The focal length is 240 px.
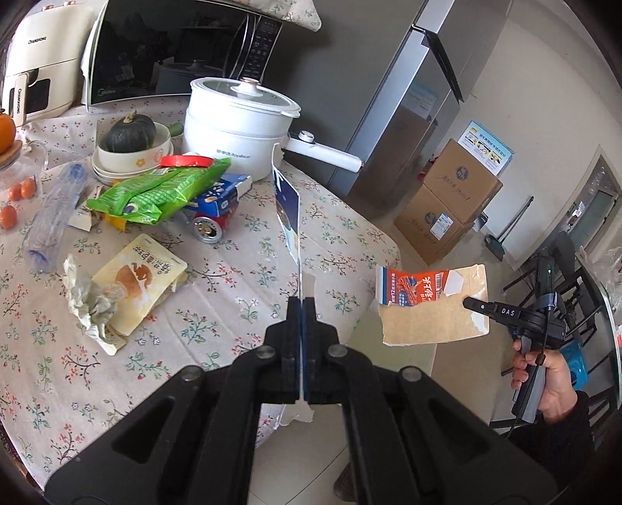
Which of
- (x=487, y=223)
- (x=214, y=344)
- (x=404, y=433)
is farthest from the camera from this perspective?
(x=487, y=223)

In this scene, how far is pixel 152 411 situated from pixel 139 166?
15.97 inches

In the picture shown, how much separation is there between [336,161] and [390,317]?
380mm

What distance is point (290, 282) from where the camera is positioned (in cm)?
35.4

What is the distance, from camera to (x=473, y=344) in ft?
2.860

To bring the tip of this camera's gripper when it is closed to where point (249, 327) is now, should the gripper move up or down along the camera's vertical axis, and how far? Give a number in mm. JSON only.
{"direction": "down", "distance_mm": 68}

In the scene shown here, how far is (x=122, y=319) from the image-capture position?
0.667 ft

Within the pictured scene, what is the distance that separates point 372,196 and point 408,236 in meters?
0.500

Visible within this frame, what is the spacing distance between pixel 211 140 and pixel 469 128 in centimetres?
117.0

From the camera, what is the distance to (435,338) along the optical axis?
0.306 meters

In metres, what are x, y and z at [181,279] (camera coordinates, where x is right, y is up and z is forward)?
(-0.153, -0.045, 0.278)

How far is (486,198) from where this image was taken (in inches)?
34.70

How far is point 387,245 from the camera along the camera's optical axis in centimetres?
52.4

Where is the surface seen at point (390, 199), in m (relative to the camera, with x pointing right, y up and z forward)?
(0.464, 0.236, 1.167)

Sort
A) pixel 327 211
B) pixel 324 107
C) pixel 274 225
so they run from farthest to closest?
pixel 324 107, pixel 327 211, pixel 274 225

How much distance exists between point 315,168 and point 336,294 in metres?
0.488

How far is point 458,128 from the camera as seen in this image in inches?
80.04

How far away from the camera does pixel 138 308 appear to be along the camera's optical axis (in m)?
0.220

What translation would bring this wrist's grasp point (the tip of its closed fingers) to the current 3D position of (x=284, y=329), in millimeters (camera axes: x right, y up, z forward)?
(-6, 0, -36)

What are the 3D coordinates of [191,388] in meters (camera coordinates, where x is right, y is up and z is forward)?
(-0.033, -0.044, 0.057)

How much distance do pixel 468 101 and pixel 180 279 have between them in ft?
9.970

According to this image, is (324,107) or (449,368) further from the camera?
(449,368)

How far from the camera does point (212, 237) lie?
13.36 inches

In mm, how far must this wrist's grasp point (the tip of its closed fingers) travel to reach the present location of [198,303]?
197

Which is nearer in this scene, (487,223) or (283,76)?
(283,76)

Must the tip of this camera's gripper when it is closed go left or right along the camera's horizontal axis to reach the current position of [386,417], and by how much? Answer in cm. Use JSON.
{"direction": "right", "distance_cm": 2.3}
